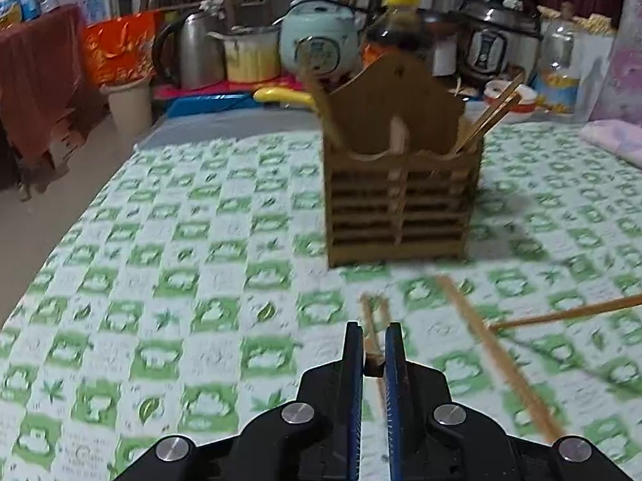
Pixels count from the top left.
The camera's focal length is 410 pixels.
If the kettle at x=198, y=66 were pushed to the left in the image, would it end up nearer the photo's centre? Answer: no
Rebuilding this photo as paper cutout layers, should the chopstick at x=527, y=321 be placed behind the kettle at x=198, y=66? Answer: no
Suppose the camera were aimed squarely at the chopstick at x=527, y=321. Which way, left or right, should it pan to center the kettle at x=198, y=66? Answer: left
If this image were projected onto a see-through screen, is the pink cloth at x=633, y=143 on the right or left for viewers behind the screen? Answer: left
